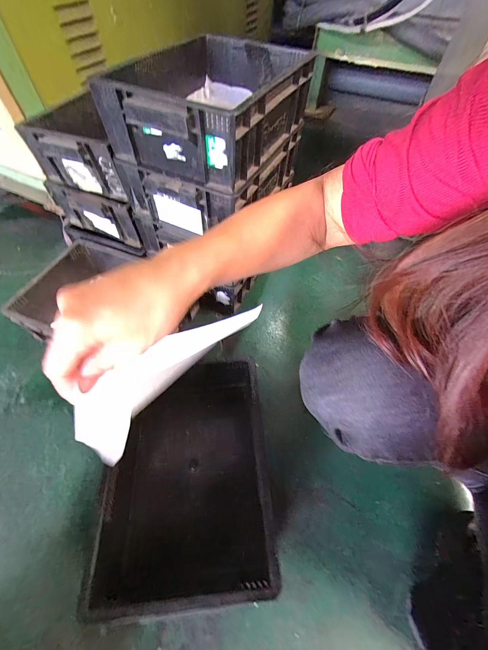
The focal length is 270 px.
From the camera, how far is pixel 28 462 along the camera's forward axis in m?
0.515

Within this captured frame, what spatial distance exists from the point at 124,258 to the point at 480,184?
65.5 cm

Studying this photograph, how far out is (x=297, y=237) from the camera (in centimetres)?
27.3

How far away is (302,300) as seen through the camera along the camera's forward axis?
2.392ft

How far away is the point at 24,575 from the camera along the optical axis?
16.81 inches

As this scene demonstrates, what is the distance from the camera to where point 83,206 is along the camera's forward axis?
0.615 m

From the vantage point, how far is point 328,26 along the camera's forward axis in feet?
3.930

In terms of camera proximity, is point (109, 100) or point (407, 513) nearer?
point (109, 100)

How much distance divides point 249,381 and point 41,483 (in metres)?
0.434

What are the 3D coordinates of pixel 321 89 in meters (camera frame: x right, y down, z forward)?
(0.389, -1.177, 1.357)

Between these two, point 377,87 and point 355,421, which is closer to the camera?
point 355,421

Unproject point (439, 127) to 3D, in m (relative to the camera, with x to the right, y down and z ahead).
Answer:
(0.136, -0.138, 0.189)

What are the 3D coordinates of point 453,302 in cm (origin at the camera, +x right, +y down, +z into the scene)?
(14.8, -1.6, 19.2)

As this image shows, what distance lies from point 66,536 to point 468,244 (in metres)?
0.671

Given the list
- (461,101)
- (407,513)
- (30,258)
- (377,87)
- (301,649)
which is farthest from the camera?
(377,87)

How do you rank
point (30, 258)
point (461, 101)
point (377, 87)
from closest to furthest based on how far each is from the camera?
1. point (461, 101)
2. point (30, 258)
3. point (377, 87)

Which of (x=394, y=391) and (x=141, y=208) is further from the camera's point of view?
(x=141, y=208)

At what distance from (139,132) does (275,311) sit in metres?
0.455

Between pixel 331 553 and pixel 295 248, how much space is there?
1.624 ft

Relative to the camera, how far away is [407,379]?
20.5 cm

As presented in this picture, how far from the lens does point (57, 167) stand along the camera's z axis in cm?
58.4

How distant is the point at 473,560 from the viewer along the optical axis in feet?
1.381

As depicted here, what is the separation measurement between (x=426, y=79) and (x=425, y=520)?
190.7 cm
